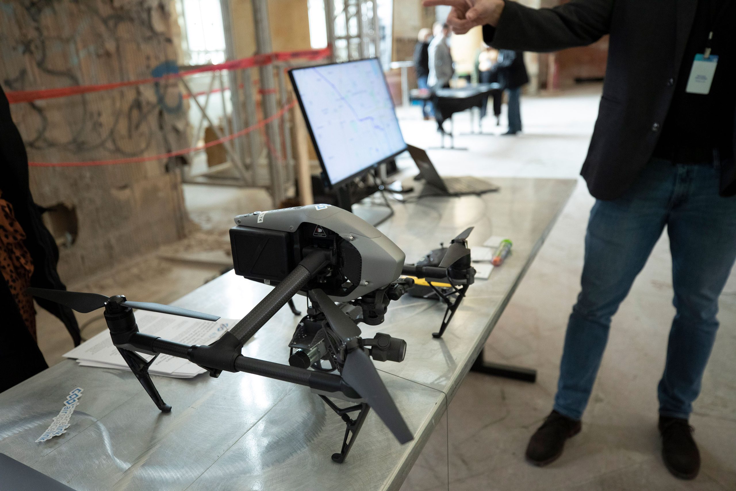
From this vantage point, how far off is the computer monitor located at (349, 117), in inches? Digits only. 83.5
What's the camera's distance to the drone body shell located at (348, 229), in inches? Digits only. 52.4
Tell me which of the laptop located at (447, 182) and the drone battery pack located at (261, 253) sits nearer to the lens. drone battery pack
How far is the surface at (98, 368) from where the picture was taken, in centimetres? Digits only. 155.4
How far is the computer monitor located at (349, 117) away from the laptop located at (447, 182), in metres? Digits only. 0.676
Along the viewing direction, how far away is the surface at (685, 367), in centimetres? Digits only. 213.9
